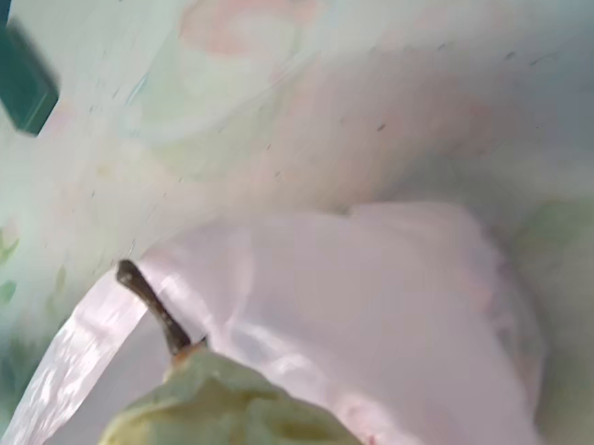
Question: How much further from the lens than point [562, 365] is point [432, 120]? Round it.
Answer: by 6 cm

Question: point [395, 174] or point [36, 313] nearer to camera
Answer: Point [395, 174] is nearer.

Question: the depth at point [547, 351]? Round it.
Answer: Depth: 31 cm.

